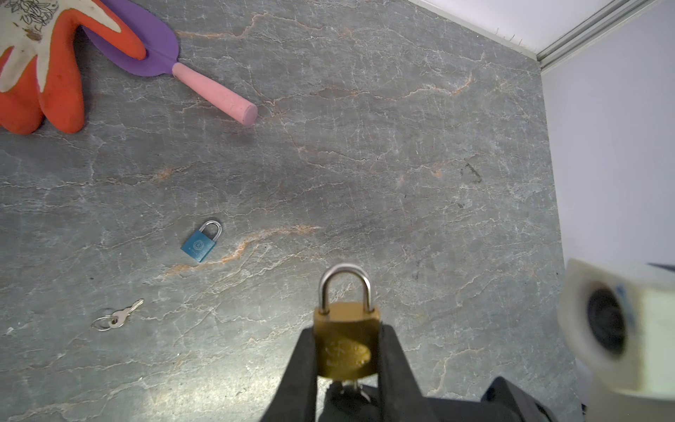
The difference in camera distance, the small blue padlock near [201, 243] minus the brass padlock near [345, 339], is 174 mm.
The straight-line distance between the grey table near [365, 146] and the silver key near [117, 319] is 340 mm.
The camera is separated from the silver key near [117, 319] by 230 mm.
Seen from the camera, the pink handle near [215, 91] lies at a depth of 268 mm.
